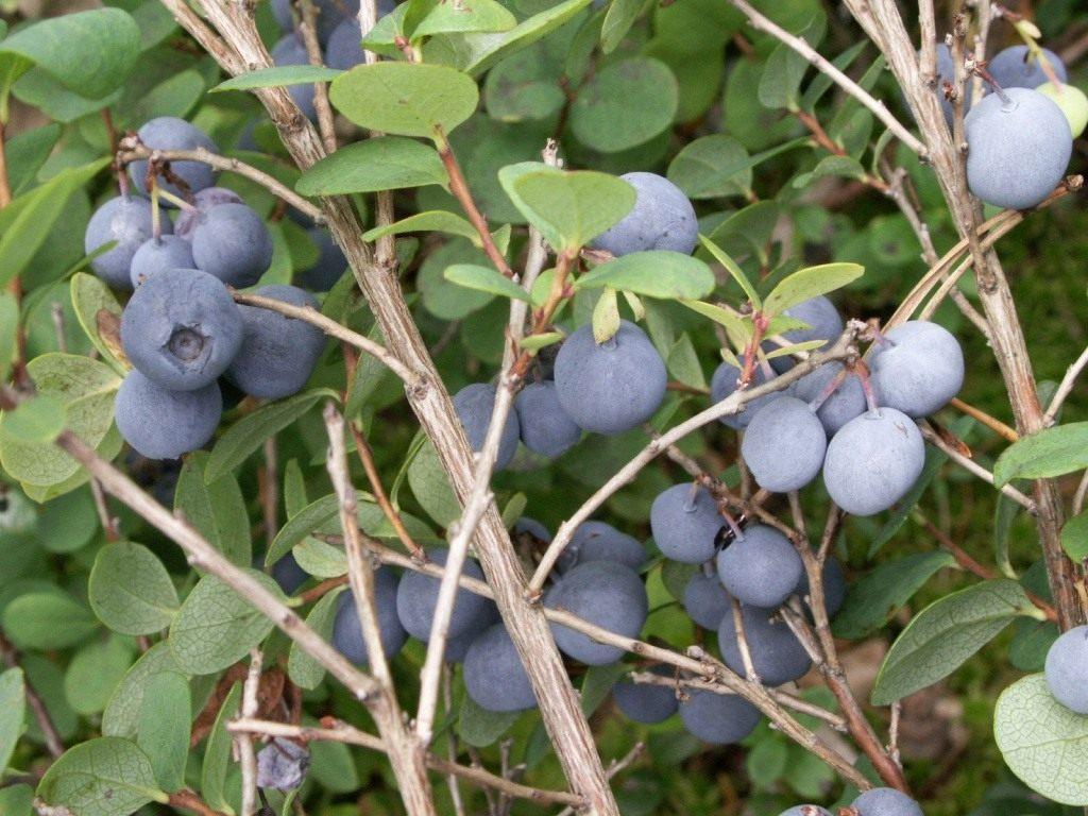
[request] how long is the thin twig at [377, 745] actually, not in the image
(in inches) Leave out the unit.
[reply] 1
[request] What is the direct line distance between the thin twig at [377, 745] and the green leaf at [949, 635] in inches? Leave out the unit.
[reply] 2
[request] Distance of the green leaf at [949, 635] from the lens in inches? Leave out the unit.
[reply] 6
